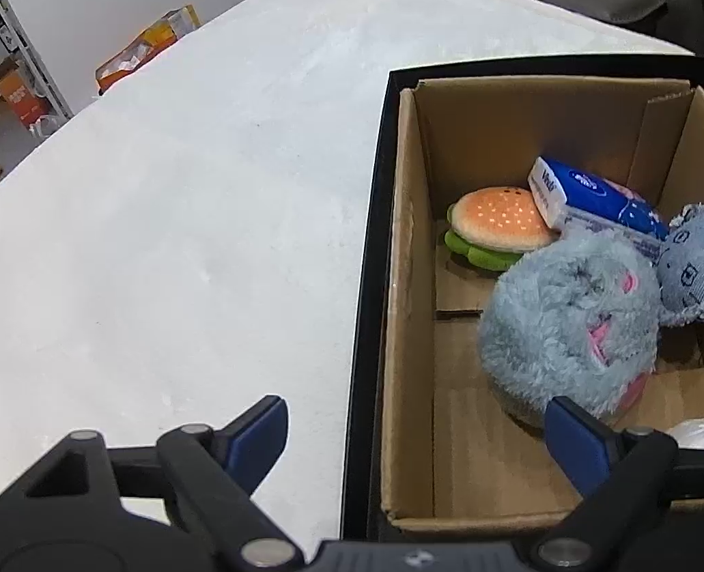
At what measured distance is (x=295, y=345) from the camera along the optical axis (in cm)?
28.3

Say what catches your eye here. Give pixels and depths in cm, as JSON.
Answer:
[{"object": "fluffy blue plush", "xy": [567, 325], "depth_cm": 17.7}, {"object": "denim toy", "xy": [696, 272], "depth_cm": 17.9}, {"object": "white desk", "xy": [184, 203], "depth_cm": 39.1}, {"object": "burger toy", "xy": [495, 223], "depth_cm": 24.3}, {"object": "blue tissue pack", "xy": [587, 199], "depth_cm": 21.7}]

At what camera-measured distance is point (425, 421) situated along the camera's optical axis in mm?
199

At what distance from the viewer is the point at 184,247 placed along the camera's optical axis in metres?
0.358

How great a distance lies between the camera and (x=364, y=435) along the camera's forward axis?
0.227 m

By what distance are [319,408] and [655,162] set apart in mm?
228

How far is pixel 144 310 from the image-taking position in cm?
33.3

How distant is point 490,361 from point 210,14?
1595 millimetres

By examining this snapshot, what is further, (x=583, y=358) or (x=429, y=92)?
(x=429, y=92)

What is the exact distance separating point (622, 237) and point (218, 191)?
298 mm

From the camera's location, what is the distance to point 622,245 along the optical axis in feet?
0.625

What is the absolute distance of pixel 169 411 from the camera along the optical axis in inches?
10.95

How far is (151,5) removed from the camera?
1279 mm

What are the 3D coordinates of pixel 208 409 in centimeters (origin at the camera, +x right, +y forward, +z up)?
(-8.2, 27.2, -6.9)

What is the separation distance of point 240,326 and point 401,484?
18.6 centimetres

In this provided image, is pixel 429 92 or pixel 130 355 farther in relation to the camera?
pixel 130 355

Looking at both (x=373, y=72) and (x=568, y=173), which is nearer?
(x=568, y=173)

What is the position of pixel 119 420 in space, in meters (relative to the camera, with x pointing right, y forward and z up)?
(-0.145, 0.283, -0.082)
